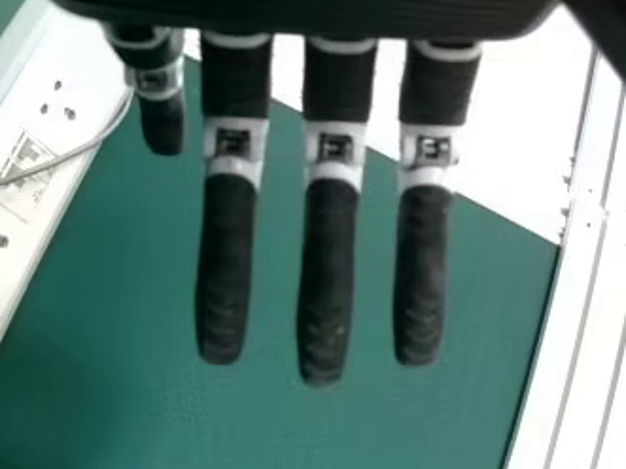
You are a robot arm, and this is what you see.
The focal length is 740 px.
<question>Find the depth of the spot at pixel (65, 449). Use centimeters. Number only.</question>
<answer>45.7</answer>
<question>How do the spot at pixel (591, 263) and the spot at pixel (97, 91) compare, which is closer to the camera?</question>
<answer>spot at pixel (97, 91)</answer>
<question>Check whether the distance from the camera to the spot at pixel (530, 171) is below 120 cm.</question>
<answer>Yep.</answer>
<question>Find which of the spot at pixel (44, 157) and the spot at pixel (541, 82) lies farther from the camera.</question>
<answer>spot at pixel (541, 82)</answer>
